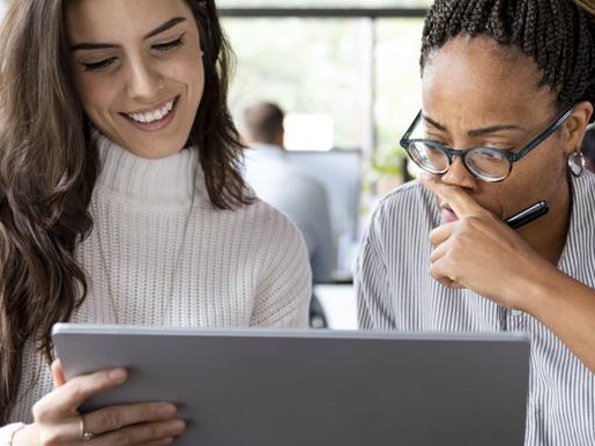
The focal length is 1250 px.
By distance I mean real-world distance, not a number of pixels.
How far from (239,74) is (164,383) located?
263 inches

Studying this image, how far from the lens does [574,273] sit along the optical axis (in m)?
1.70

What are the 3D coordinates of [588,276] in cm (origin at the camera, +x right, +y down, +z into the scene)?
(39, 7, 169)

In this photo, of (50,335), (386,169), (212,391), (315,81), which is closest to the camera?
(212,391)

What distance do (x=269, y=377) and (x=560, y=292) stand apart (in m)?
0.53

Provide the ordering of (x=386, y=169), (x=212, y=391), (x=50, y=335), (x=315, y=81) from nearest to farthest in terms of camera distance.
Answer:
(x=212, y=391) → (x=50, y=335) → (x=386, y=169) → (x=315, y=81)

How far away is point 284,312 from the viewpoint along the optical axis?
6.04 feet

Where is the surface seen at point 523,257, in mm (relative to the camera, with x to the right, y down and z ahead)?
(272, 41, 1513)

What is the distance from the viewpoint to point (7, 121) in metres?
1.70

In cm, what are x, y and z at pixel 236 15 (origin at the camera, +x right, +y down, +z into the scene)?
(-38, -129, 774)

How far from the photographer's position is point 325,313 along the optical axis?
4.47m

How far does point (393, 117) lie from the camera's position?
7889 mm

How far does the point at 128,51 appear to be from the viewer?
5.56 feet

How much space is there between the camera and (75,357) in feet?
3.52

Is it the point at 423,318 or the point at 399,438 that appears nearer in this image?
the point at 399,438

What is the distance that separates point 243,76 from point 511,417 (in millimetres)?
6805

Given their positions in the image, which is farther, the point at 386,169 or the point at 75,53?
the point at 386,169

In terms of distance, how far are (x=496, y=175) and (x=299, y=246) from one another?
1.20 feet

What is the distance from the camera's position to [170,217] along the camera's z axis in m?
1.80

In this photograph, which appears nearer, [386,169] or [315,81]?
[386,169]

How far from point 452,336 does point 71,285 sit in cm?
76

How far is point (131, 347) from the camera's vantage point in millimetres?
1049

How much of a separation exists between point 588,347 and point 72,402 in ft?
2.07
